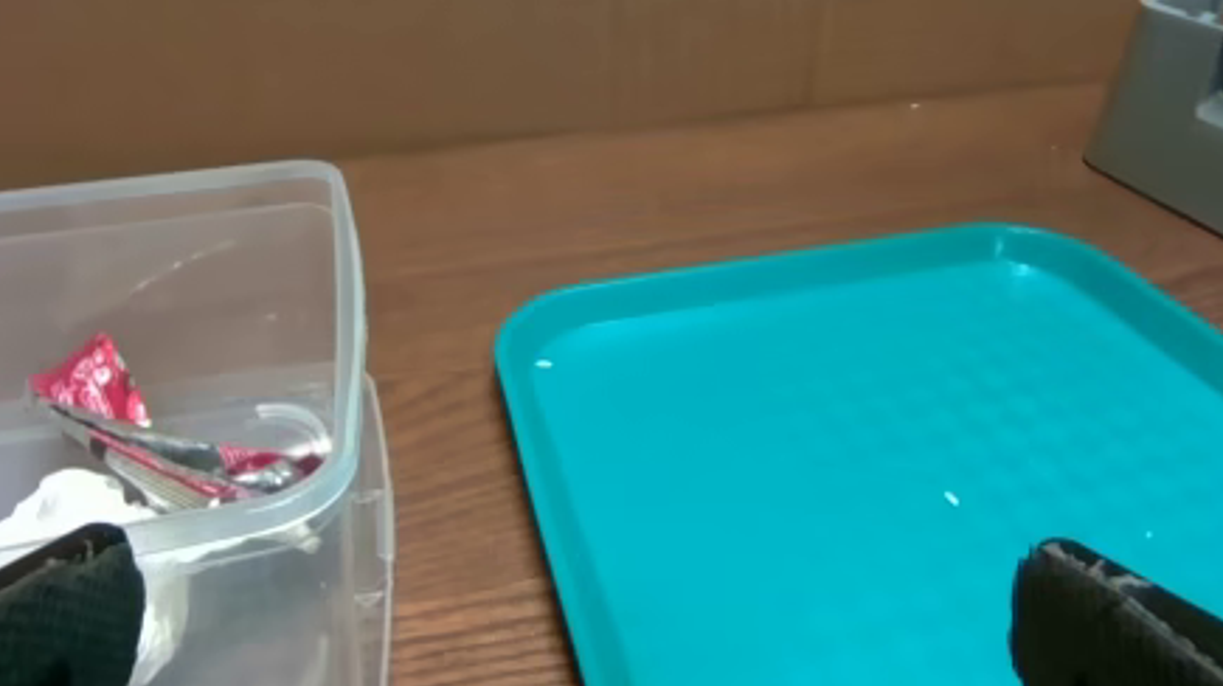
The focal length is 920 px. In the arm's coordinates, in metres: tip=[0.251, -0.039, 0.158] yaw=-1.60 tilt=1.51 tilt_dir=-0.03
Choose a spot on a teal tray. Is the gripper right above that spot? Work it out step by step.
Teal tray: at (825, 420)
Spot straight below the gripper: below the image
Error right in the image ≈ 0.098 m
Error up in the image ≈ 0.219 m
Image right, in the arm's axes = (cos(yaw), sin(yaw)) = (cos(-1.60), sin(-1.60)) = (-0.029, -1.000)
Image up, in the arm's axes = (-sin(yaw), cos(yaw)) = (1.000, -0.029)
Move = error right × image right + error up × image up = 0.098 × (-0.029, -1.000) + 0.219 × (1.000, -0.029) = (0.216, -0.104) m
Target = tip + move = (0.251, -0.039) + (0.216, -0.104) = (0.467, -0.143) m
Distance to move = √(0.216² + (-0.104)²) = 0.240 m
Lined up (within 0.02 m)? 0.240 ≥ 0.02, so no
